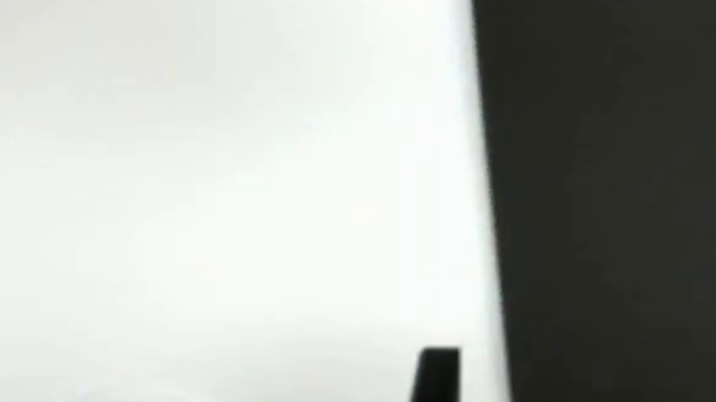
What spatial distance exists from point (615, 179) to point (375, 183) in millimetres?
148

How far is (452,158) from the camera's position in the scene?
558mm

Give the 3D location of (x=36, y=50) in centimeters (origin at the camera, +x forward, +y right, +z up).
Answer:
(56.7, -18.0, 8.4)

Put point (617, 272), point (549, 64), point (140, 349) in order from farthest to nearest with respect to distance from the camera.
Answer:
point (140, 349) → point (617, 272) → point (549, 64)

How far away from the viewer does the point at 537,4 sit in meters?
0.523

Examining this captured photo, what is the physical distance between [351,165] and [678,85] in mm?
202

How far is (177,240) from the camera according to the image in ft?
1.960

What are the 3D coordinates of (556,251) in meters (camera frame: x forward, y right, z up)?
(0.569, 0.126, -0.032)

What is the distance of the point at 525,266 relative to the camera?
57.4 cm

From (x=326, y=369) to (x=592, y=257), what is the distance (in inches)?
7.68

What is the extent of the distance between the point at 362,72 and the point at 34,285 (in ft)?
0.839

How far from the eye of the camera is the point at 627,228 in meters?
0.557

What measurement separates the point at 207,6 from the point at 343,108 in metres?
0.093

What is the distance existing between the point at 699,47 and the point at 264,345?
33.6 centimetres

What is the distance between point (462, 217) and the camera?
569 mm

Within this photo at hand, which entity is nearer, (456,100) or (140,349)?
(456,100)

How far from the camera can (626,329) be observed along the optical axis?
0.581 meters

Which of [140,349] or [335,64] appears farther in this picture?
[140,349]

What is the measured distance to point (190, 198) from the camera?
587 millimetres

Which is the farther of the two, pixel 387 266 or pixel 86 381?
pixel 86 381

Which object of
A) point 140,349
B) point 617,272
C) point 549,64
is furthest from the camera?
point 140,349

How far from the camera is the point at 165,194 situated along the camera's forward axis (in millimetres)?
588

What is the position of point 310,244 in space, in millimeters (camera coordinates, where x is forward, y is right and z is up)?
(588, -29, -28)
